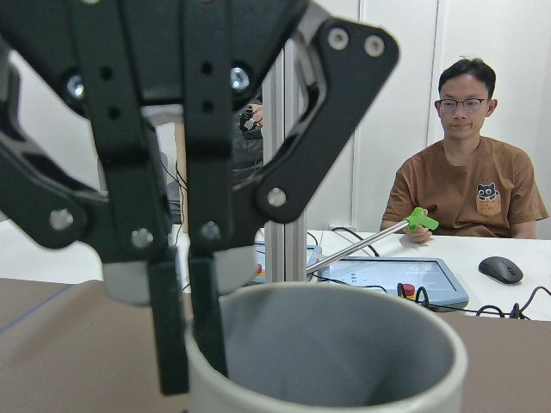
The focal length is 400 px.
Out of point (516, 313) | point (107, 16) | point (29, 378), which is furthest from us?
point (516, 313)

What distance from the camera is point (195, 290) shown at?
116mm

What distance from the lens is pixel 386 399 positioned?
146 mm

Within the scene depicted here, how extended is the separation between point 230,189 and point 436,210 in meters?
1.482

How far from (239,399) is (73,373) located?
484mm

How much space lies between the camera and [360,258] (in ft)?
3.329

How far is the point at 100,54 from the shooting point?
0.289 ft

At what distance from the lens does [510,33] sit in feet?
7.132

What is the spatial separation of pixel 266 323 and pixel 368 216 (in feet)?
8.123

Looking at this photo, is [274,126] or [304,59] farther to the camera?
[274,126]

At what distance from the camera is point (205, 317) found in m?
0.118

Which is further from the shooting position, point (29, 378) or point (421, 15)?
point (421, 15)

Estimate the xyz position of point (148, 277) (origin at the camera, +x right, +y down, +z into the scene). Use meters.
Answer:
(-0.034, 0.019, 0.106)

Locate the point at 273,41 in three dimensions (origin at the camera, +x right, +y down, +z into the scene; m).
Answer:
(-0.001, -0.041, 0.099)

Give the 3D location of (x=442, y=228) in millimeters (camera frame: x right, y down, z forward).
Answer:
(609, 85, 1464)

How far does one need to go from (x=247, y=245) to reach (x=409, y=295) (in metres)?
0.755

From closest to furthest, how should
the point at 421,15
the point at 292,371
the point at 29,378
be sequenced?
the point at 292,371 → the point at 29,378 → the point at 421,15

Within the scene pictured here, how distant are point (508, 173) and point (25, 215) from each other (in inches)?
61.84

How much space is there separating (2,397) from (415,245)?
103.7 centimetres

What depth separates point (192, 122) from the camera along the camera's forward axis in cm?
9.5

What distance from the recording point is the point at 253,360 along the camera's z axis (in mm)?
154

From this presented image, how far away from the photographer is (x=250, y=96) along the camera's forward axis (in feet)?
0.340
